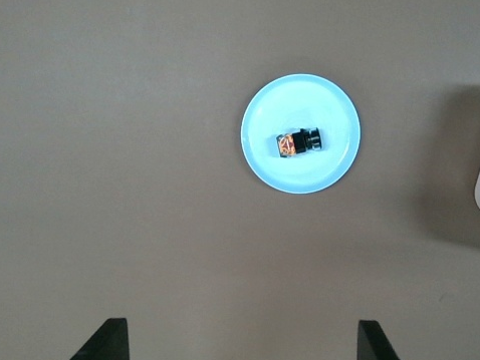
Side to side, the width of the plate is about 19 cm.
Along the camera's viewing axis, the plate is 63 cm out.
